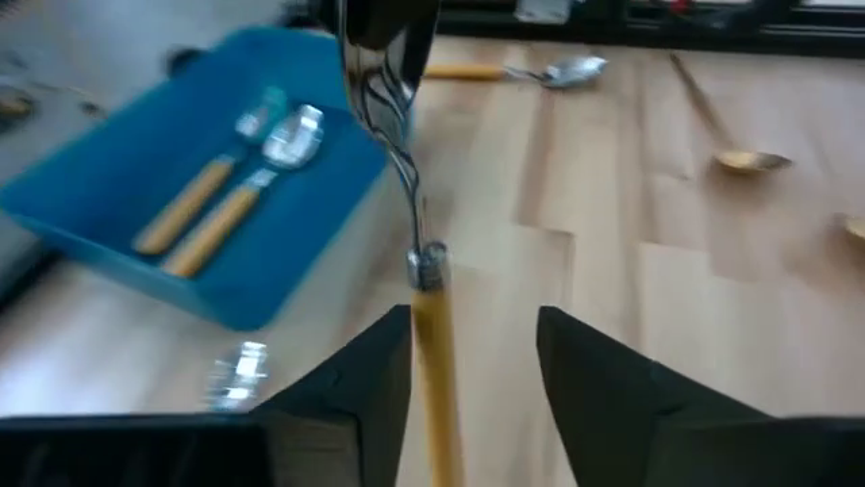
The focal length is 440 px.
Were the gold handle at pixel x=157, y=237 exchanged with an item placed at the very middle of the picture, in which direction, left or right, would the gold handle be carried? Answer: right
Should a rope on the gold handle be pulled leftwards to centre it in the frame? Answer: no
